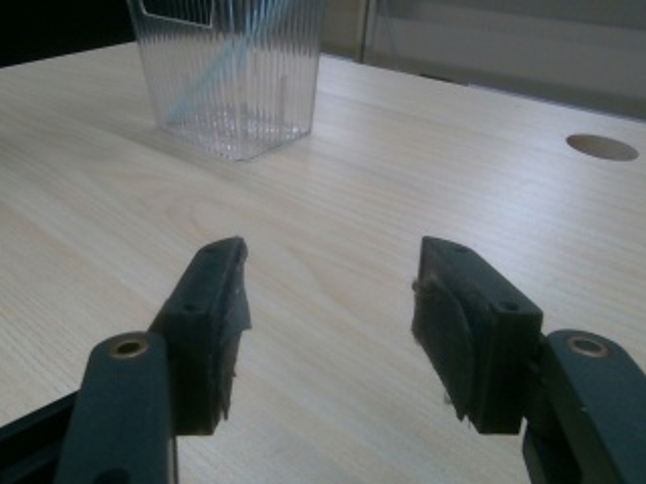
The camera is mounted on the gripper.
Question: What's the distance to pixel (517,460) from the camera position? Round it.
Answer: 14 cm

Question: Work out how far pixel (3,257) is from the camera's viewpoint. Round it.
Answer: 20 cm

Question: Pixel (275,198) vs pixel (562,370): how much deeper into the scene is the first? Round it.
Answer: 20 cm

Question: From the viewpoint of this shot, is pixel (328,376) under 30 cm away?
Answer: Yes

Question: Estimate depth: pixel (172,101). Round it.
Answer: 31 cm

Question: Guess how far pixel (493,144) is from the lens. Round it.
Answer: 34 cm

